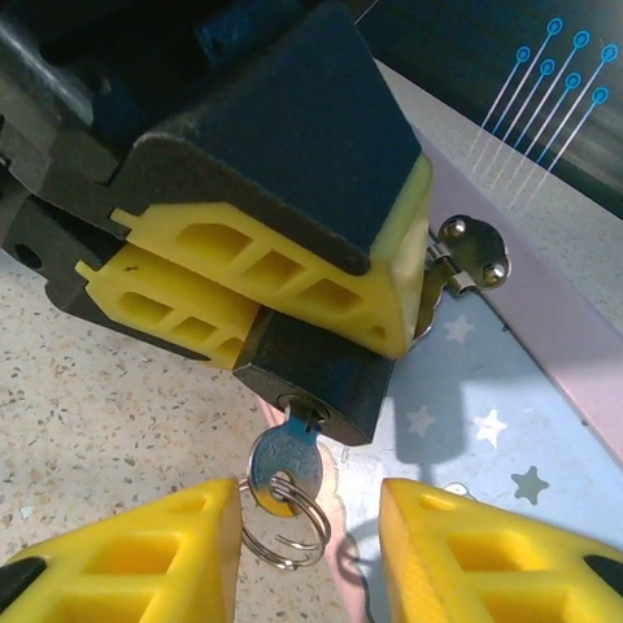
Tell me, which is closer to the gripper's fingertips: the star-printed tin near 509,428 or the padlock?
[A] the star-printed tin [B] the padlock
B
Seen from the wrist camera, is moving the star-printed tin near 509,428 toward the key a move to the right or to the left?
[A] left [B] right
A
